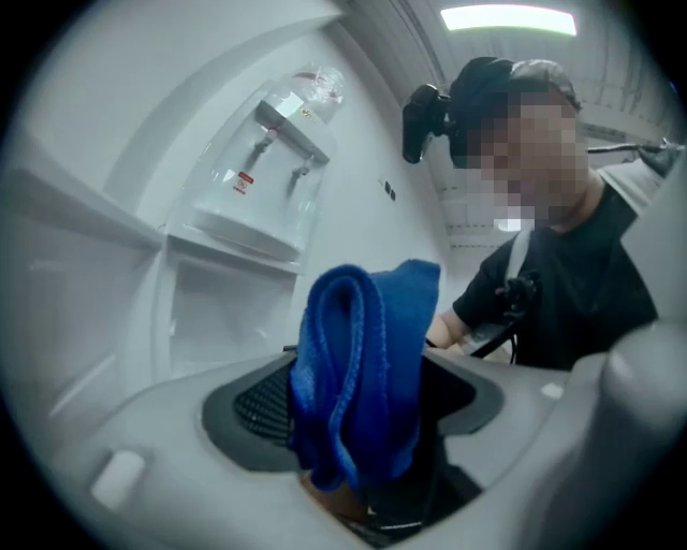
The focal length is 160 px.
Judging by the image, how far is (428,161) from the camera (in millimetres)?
2362

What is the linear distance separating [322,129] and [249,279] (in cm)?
46.8

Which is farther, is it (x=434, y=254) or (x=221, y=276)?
(x=434, y=254)

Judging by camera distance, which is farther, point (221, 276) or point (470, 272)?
point (470, 272)

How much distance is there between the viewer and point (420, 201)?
2180mm

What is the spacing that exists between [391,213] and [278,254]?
135.0cm

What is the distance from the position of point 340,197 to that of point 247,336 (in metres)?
0.851

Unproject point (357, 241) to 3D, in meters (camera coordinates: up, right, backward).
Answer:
(0.217, 0.053, -1.073)

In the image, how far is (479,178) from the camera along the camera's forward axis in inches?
89.98

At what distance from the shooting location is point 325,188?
1.427ft

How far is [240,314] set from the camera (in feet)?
1.110

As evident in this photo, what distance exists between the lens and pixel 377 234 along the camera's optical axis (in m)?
1.269

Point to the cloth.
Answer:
[360,377]

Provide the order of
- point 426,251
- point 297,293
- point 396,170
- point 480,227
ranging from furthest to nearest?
point 480,227, point 426,251, point 396,170, point 297,293

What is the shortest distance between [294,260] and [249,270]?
0.341 ft

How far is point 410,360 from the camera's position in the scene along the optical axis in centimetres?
7.2

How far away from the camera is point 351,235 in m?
1.017

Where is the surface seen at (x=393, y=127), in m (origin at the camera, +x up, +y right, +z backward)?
(1.688, 0.498, -1.457)
